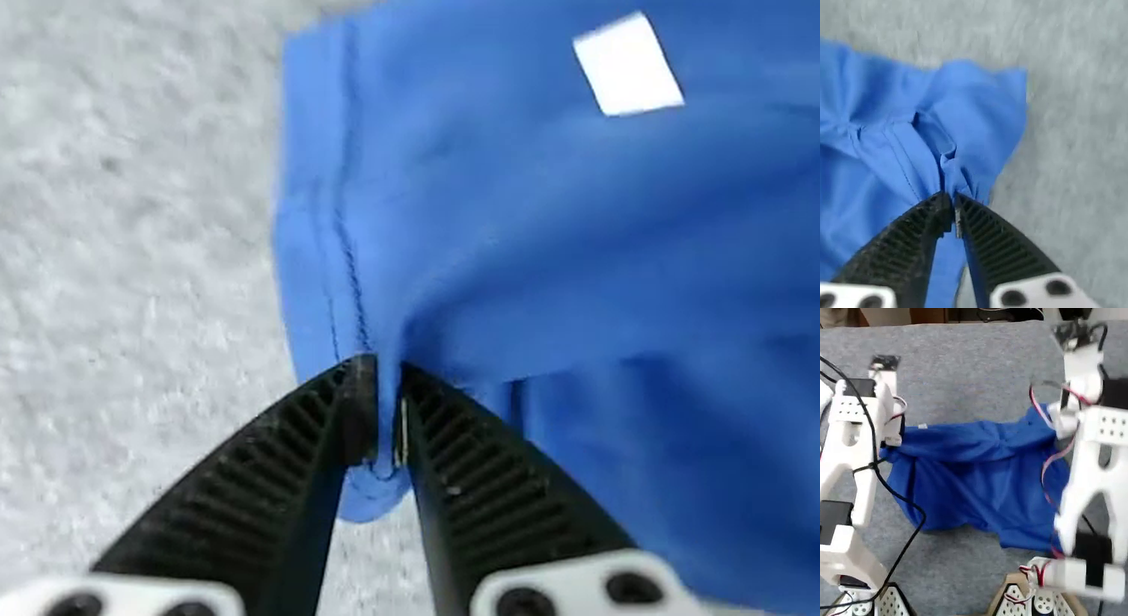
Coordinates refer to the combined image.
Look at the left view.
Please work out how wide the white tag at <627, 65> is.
1.7cm.
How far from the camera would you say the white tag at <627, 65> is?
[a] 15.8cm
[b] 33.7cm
a
